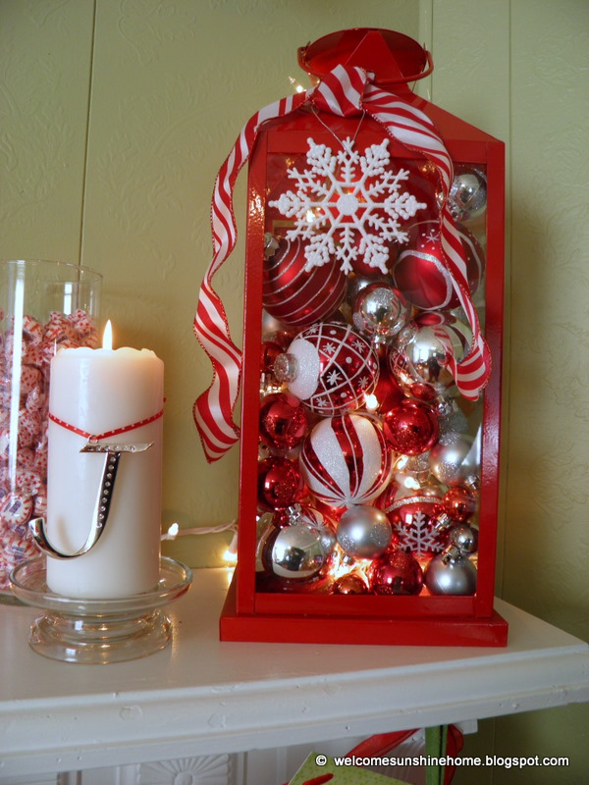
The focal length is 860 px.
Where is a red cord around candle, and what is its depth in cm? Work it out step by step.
Pixel: (105, 433)
Opposite edges: (52, 421), (162, 415)
Size in pixels = √((162 - 52)² + (421 - 415)²) = 110 px
Actual size ≈ 6.9 cm
Distance from the camera = focal length × actual size / size in pixels = 860 × 6.9 / 110 = 53.9 cm
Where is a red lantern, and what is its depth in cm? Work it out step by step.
Pixel: (313, 279)
Opposite edges: (362, 28), (362, 642)
Size in pixels = 642 - 28 = 614 px
Actual size ≈ 41.9 cm
Distance from the camera = focal length × actual size / size in pixels = 860 × 41.9 / 614 = 58.7 cm
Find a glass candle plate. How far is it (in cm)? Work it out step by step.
Pixel: (99, 617)
Opposite edges: (17, 598), (166, 615)
Size in pixels = √((166 - 17)² + (615 - 598)²) = 150 px
Actual size ≈ 9.5 cm
Distance from the camera = focal length × actual size / size in pixels = 860 × 9.5 / 150 = 54.5 cm
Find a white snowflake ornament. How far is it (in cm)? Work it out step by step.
Pixel: (348, 206)
Opposite edges: (269, 202), (426, 206)
Size in pixels = √((426 - 269)² + (206 - 202)²) = 157 px
Actual size ≈ 10.6 cm
Distance from the camera = focal length × actual size / size in pixels = 860 × 10.6 / 157 = 58.1 cm
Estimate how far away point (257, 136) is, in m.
0.581
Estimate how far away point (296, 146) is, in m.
0.583
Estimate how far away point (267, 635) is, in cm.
57.7
